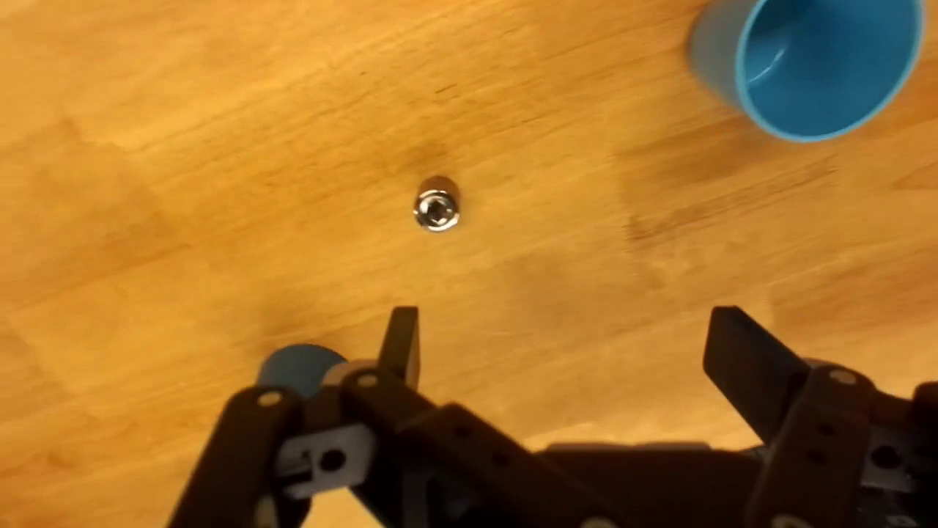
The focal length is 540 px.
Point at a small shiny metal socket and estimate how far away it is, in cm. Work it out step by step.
Pixel: (437, 199)
Opposite edges: (436, 176), (436, 232)
Size in the image = 232 − 176 = 56 px
Real size ≈ 3.5 cm
Depth = focal length × real size / size in the image = 540 × 3.5 / 56 = 33.8 cm
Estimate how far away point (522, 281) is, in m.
0.366
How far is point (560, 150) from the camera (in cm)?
32.8
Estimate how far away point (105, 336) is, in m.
0.381
